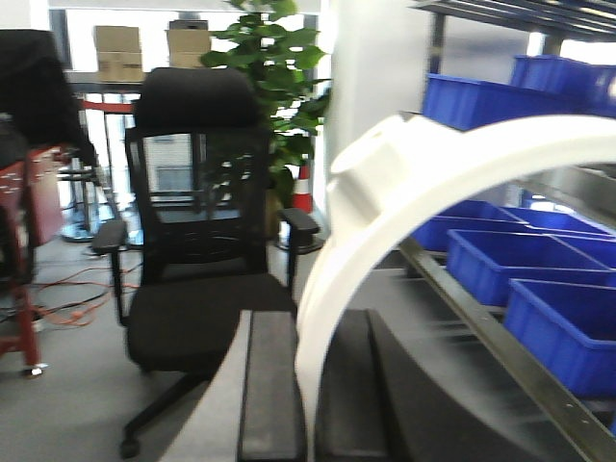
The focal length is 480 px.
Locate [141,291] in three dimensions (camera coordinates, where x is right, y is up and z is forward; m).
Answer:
(-0.515, -0.239, 1.510)

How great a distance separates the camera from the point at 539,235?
183.8 cm

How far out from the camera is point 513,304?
54.75 inches

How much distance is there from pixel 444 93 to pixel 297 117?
1.17m

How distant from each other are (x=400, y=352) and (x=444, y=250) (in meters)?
1.94

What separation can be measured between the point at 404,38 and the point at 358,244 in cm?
221.7

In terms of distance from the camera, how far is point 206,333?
1.29 m

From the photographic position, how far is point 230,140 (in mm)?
1599

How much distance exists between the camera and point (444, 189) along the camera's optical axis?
82 mm

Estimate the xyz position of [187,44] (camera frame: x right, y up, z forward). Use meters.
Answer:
(-0.621, 0.896, 2.516)

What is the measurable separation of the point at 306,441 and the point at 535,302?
136.8cm

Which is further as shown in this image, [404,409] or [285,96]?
[285,96]

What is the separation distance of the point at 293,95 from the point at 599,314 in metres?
1.81

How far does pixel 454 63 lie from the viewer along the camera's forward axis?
213.4 cm

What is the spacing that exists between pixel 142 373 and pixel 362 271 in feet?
5.95

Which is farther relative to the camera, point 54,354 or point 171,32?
point 171,32

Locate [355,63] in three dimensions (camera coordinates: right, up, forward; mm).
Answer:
(224, 684, 2144)

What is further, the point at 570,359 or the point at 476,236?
the point at 476,236

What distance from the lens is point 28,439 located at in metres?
1.43

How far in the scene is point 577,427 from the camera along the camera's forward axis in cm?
109.8

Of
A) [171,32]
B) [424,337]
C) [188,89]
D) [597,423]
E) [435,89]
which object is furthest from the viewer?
[171,32]

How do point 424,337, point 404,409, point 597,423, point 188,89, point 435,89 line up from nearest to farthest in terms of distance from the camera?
point 404,409 < point 597,423 < point 188,89 < point 435,89 < point 424,337

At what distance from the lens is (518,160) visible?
0.265 feet
